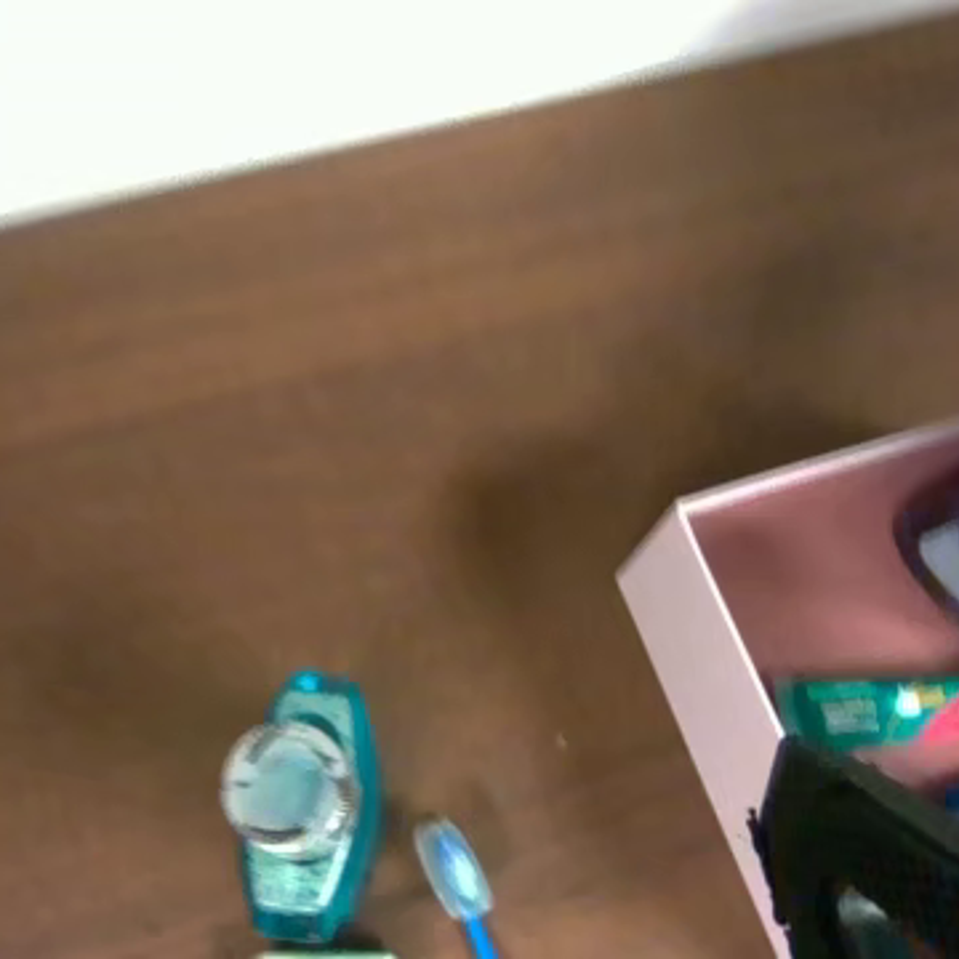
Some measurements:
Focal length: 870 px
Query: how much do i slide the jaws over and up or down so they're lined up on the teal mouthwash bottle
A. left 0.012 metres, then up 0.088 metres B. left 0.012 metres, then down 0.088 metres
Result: B
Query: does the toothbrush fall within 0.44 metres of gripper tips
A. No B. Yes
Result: B
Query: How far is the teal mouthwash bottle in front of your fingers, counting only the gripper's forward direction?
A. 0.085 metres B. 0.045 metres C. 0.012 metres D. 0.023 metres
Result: A
